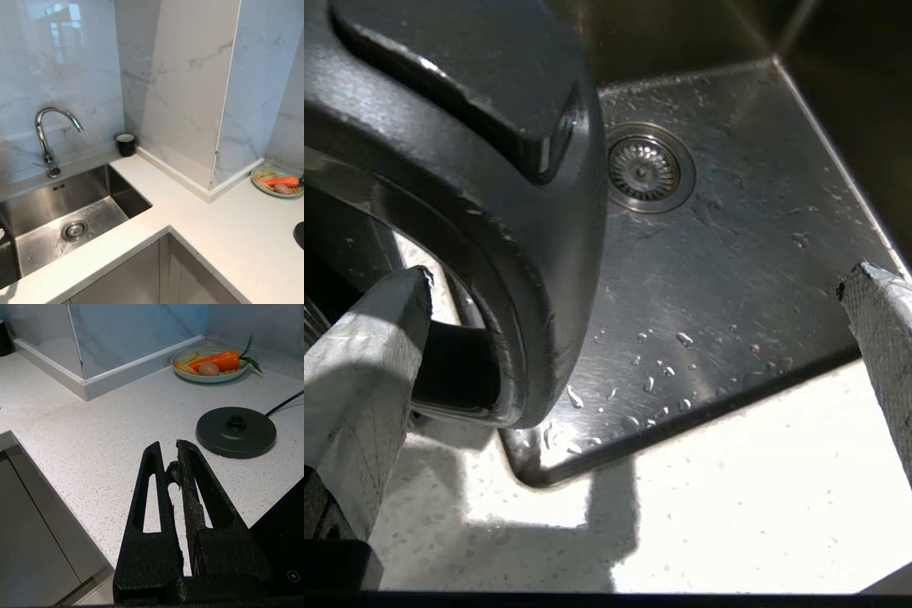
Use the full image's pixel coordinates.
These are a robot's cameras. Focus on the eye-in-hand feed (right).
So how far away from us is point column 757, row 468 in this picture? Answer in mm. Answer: Around 282 millimetres
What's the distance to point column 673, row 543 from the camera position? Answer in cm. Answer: Around 25.9 centimetres
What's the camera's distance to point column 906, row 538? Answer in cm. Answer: Around 29.2 centimetres
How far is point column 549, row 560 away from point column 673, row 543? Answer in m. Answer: Around 0.060 metres
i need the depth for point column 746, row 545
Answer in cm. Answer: Around 26.9 centimetres
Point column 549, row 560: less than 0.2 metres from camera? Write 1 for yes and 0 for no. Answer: 0
